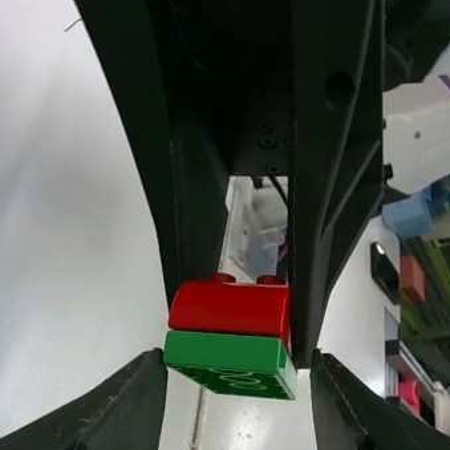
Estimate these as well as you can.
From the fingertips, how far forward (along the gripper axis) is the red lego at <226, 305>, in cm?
1.0 centimeters
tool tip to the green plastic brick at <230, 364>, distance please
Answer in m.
0.011 meters
